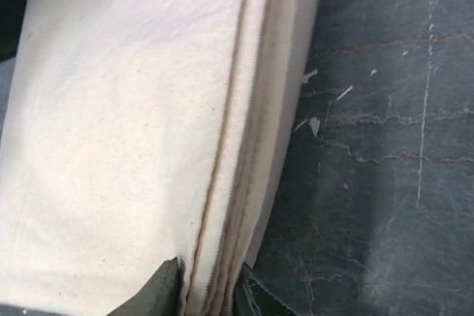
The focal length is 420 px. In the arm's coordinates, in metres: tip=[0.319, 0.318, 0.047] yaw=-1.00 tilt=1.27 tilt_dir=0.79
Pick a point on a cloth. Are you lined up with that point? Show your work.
Cloth: at (158, 78)
Where the gripper would land if lowered vertically: (256, 281)
Gap right in the image ≈ -0.014 m
Gap up in the image ≈ 0.078 m
Image right, in the arm's axes = (cos(yaw), sin(yaw)) = (cos(-1.00), sin(-1.00)) = (0.540, -0.841)
Image up, in the arm's axes = (-sin(yaw), cos(yaw)) = (0.841, 0.540)
Move = gap right · image right + gap up · image up = -0.014 · (0.540, -0.841) + 0.078 · (0.841, 0.540) = (0.058, 0.054) m
Goal = tip + move = (0.319, 0.318) + (0.058, 0.054) = (0.377, 0.372) m
Length of the move = √(0.058² + 0.054²) = 0.079 m
Lined up (within 0.02 m)? 0.079 ≥ 0.02, so no
